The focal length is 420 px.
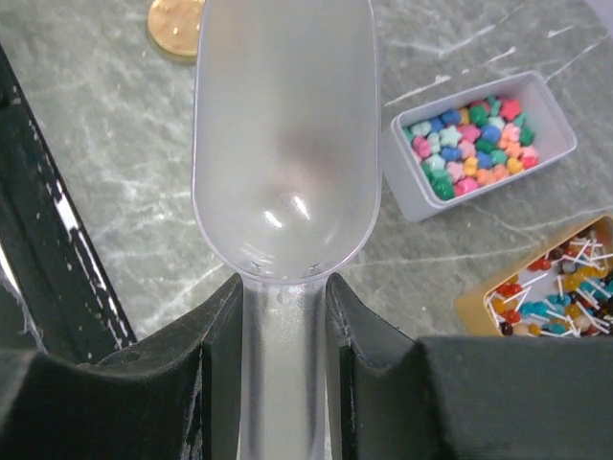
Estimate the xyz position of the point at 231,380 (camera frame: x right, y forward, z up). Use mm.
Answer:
(-18, 99, -36)

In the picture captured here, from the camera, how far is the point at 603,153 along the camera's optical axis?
51.7 cm

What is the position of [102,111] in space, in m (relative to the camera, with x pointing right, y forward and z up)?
(-0.197, 0.397, 0.114)

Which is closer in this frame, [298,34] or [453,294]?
[298,34]

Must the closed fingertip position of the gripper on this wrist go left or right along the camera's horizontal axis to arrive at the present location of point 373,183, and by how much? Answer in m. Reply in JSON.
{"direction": "right", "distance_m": 0.028}

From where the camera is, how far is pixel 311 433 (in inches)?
4.51

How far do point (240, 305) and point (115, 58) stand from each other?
1.291ft

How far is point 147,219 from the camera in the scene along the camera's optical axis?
0.382 metres

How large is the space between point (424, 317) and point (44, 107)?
1.372 ft

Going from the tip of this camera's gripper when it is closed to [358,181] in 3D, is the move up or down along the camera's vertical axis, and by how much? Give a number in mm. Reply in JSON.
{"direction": "up", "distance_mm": 34}

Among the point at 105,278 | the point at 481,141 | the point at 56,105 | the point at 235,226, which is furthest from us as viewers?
the point at 481,141

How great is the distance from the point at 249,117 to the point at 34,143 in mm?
337

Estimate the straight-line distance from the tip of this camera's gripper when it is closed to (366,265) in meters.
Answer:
0.275

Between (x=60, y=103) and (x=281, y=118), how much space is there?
35.2cm

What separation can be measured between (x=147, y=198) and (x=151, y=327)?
0.385ft

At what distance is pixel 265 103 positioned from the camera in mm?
134

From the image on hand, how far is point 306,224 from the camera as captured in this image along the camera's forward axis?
0.433 feet

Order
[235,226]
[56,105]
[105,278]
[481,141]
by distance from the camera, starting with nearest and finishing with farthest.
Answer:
1. [235,226]
2. [105,278]
3. [56,105]
4. [481,141]

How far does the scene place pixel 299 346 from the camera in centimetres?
11.8

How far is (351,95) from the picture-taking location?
5.28 inches

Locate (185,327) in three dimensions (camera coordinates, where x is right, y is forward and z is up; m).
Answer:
(-0.027, 0.093, -0.022)

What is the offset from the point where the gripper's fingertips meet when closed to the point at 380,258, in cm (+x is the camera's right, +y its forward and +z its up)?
(8.1, 27.1, -1.0)

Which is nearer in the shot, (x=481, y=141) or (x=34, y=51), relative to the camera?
(x=34, y=51)

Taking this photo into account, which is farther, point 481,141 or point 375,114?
point 481,141

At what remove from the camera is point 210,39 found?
134 mm

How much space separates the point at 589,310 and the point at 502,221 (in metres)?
0.127

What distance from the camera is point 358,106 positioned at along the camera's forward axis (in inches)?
5.29
